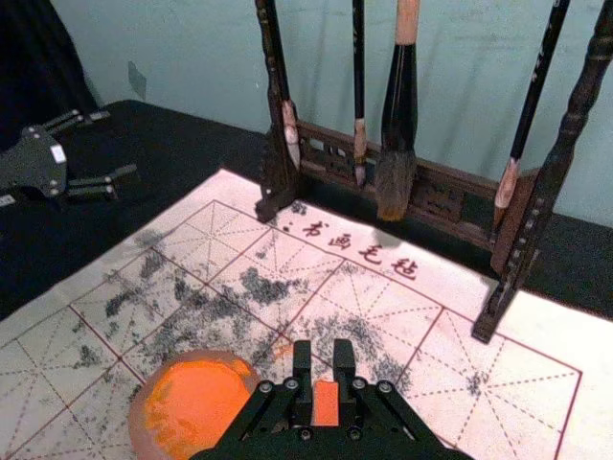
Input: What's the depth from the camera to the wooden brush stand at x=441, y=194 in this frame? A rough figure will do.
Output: Relative to the camera, the wooden brush stand at x=441, y=194 sits at a depth of 30 centimeters.
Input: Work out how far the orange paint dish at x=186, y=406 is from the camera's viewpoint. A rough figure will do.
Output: From the lens, the orange paint dish at x=186, y=406 is about 26 centimeters away.
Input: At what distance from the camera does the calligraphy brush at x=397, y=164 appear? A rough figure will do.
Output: The calligraphy brush at x=397, y=164 is at a depth of 28 centimeters.
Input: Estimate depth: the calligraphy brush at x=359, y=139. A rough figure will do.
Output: The distance from the camera to the calligraphy brush at x=359, y=139 comes out to 31 centimeters.
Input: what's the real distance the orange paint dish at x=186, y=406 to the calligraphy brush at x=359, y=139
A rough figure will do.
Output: Measured point to point, the orange paint dish at x=186, y=406 and the calligraphy brush at x=359, y=139 are 24 centimeters apart.
